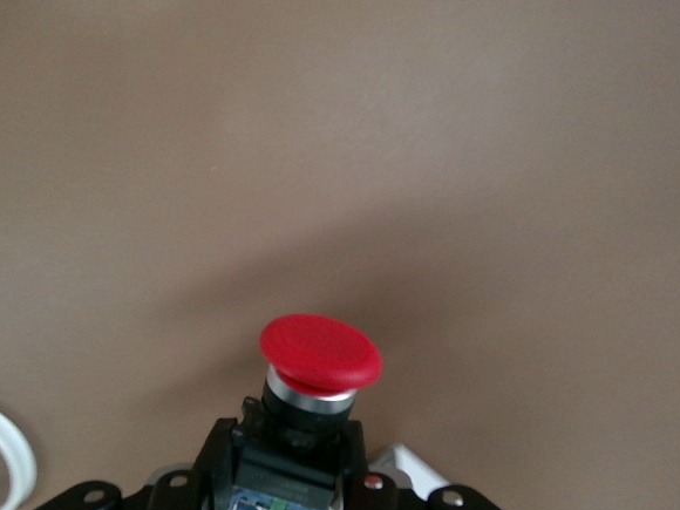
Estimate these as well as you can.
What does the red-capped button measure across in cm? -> 3.7
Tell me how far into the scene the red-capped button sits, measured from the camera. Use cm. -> 13.8
